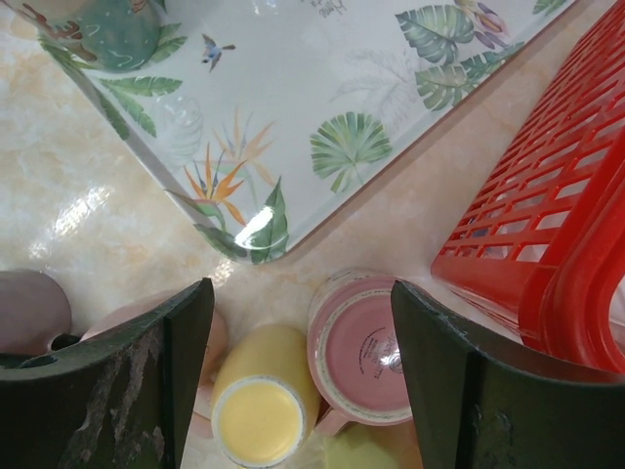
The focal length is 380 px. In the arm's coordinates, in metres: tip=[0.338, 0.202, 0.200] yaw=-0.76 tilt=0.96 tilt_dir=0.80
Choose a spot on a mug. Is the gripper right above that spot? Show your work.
Mug: at (354, 361)
Spot straight below the gripper: (300, 280)
Error right in the image ≈ 0.031 m
Error up in the image ≈ -0.043 m
Image right, in the arm's axes = (cos(yaw), sin(yaw)) = (cos(-0.76), sin(-0.76)) = (0.725, -0.689)
Image up, in the arm's axes = (-sin(yaw), cos(yaw)) = (0.689, 0.725)
Move = error right * image right + error up * image up = 0.031 * (0.725, -0.689) + (-0.043) * (0.689, 0.725) = (-0.007, -0.053) m
Goal = tip + move = (0.338, 0.202) + (-0.007, -0.053) = (0.331, 0.149) m
Length of the move = sqrt((-0.007)^2 + (-0.053)^2) = 0.053 m
Lined up (within 0.02 m)? 0.053 >= 0.02, so no
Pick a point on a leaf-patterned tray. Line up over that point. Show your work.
Leaf-patterned tray: at (268, 106)
Spot straight below the gripper: (300, 280)
Error right in the image ≈ -0.031 m
Error up in the image ≈ 0.150 m
Image right, in the arm's axes = (cos(yaw), sin(yaw)) = (cos(-0.76), sin(-0.76)) = (0.725, -0.689)
Image up, in the arm's axes = (-sin(yaw), cos(yaw)) = (0.689, 0.725)
Move = error right * image right + error up * image up = -0.031 * (0.725, -0.689) + 0.150 * (0.689, 0.725) = (0.081, 0.130) m
Goal = tip + move = (0.338, 0.202) + (0.081, 0.130) = (0.419, 0.332) m
Length of the move = sqrt(0.081^2 + 0.130^2) = 0.153 m
Lined up before the move (within 0.02 m)? 0.153 >= 0.02, so no
